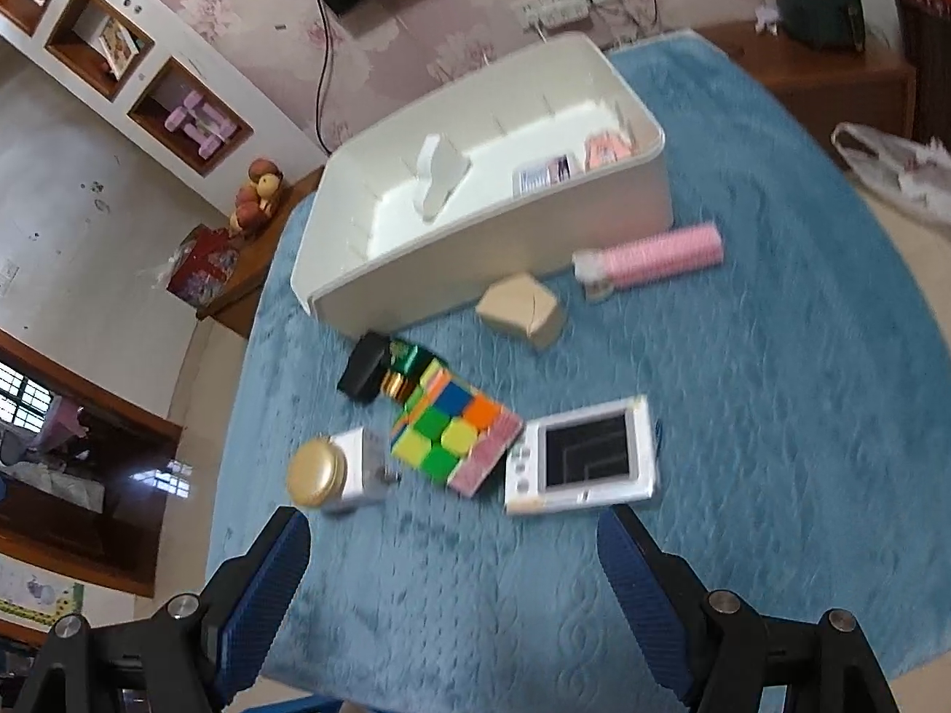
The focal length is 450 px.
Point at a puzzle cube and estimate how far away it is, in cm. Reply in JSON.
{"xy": [450, 431], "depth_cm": 24.8}
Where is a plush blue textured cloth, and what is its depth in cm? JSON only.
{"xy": [822, 467], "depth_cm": 17.7}
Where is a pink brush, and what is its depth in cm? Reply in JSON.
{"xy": [697, 247], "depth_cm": 24.9}
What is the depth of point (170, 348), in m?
2.12
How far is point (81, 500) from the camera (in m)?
2.12
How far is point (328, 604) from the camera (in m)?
0.31
